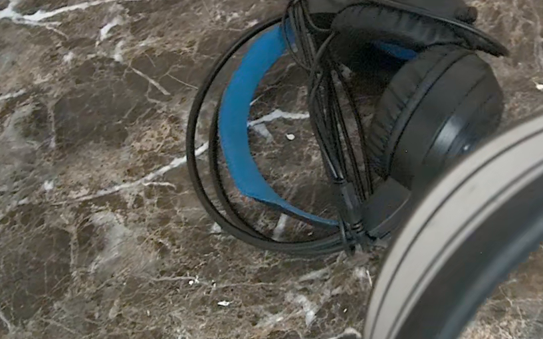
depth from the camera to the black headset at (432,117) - 24.0 cm
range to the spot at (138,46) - 41.3 cm
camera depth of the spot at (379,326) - 8.1 cm
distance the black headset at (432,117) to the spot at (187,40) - 24.3 cm
